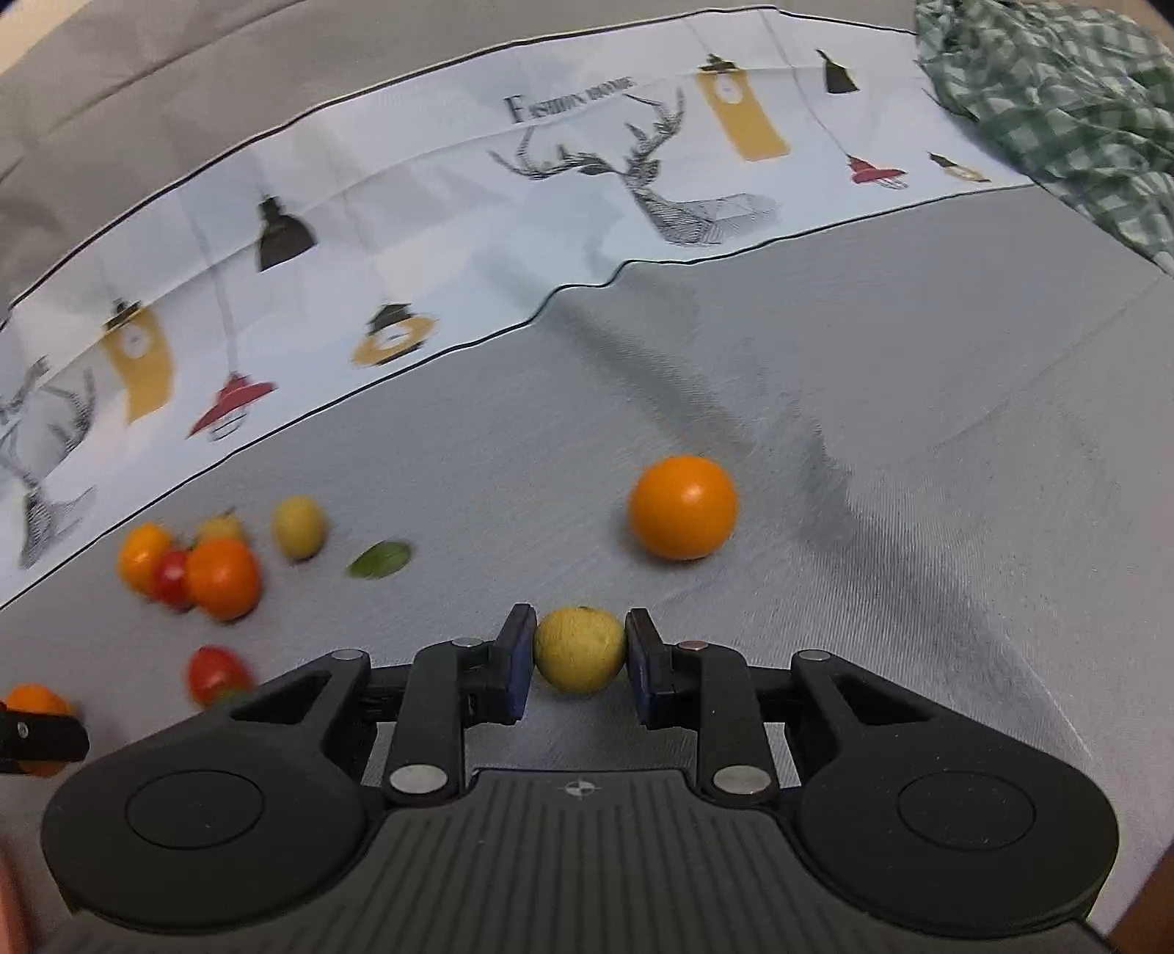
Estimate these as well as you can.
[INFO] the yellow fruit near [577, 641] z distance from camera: 12.4 cm
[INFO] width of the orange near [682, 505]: 3.9 cm
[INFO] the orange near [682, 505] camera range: 18.6 cm
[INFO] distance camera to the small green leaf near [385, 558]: 22.7 cm
